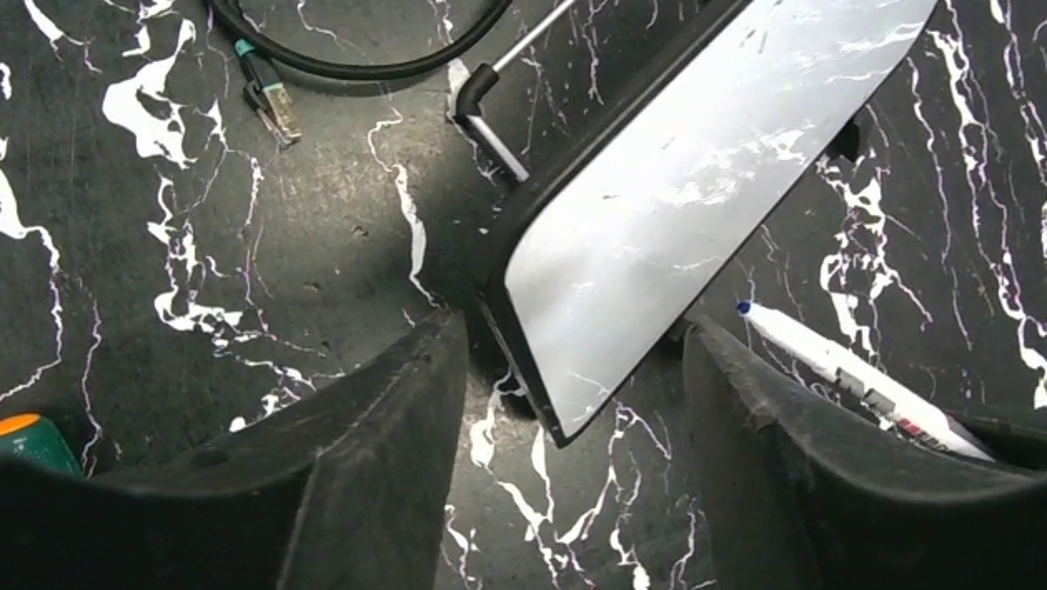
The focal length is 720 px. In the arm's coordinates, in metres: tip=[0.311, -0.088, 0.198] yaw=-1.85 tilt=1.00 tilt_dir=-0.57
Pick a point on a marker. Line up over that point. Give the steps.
Marker: pixel (828, 357)
Spot straight below the gripper: (532, 315)
Error right in the picture ≈ 0.080 m
Error up in the picture ≈ -0.013 m
Picture right, in the arm's axes = (cos(yaw), sin(yaw)) = (cos(-1.85), sin(-1.85)) = (-0.276, -0.961)
Picture up, in the arm's axes = (-sin(yaw), cos(yaw)) = (0.961, -0.276)
Move = error right · picture right + error up · picture up = 0.080 · (-0.276, -0.961) + (-0.013) · (0.961, -0.276) = (-0.035, -0.073) m
Target = tip + move = (0.311, -0.088) + (-0.035, -0.073) = (0.276, -0.161) m
Distance to move = √((-0.035)² + (-0.073)²) = 0.081 m
Already lined up (within 0.02 m)? 0.081 ≥ 0.02, so no
